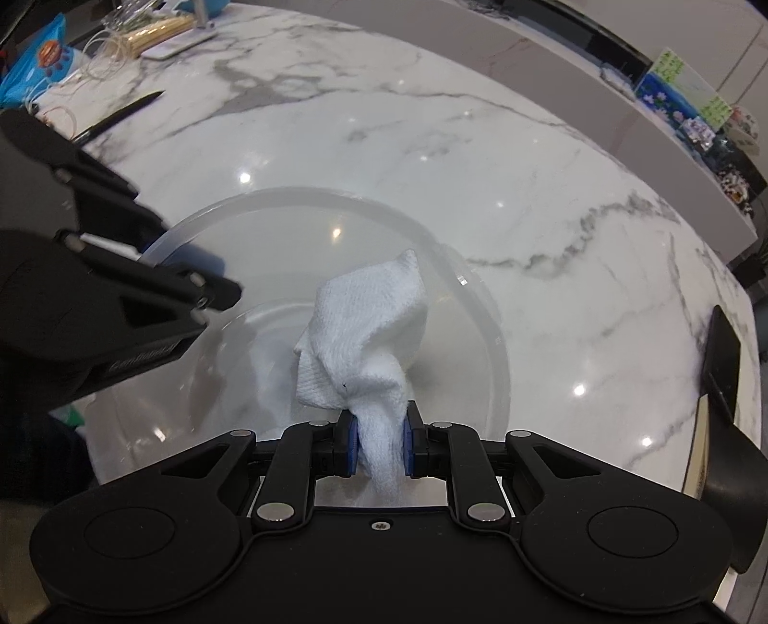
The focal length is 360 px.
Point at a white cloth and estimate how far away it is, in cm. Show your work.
Pixel: (358, 345)
Edge pixels: (298, 362), (405, 377)
Size in pixels = √((405 - 298)² + (377 - 362)²) = 108 px
Real size ≈ 3.8 cm
Depth = focal length × real size / size in pixels = 360 × 3.8 / 108 = 12.7 cm
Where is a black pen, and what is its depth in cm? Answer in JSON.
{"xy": [126, 111], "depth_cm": 25.0}
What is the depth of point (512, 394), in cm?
20.9
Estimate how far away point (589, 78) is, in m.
0.883
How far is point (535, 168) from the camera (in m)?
0.317
